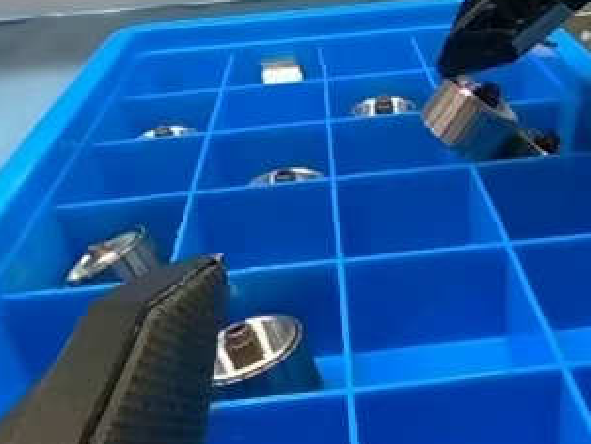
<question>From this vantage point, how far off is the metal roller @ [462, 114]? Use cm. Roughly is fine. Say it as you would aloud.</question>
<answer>twenty-seven centimetres</answer>
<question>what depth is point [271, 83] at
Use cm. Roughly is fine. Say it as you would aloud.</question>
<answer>thirty-seven centimetres</answer>
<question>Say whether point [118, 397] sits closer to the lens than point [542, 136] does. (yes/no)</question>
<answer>yes</answer>
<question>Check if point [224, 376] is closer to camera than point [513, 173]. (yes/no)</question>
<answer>yes</answer>
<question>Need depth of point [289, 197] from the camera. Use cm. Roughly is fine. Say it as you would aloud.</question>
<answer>twenty-eight centimetres</answer>
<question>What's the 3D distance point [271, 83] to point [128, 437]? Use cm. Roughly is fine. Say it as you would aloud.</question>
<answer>thirty-one centimetres</answer>
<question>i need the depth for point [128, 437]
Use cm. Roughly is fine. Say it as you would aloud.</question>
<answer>seven centimetres</answer>
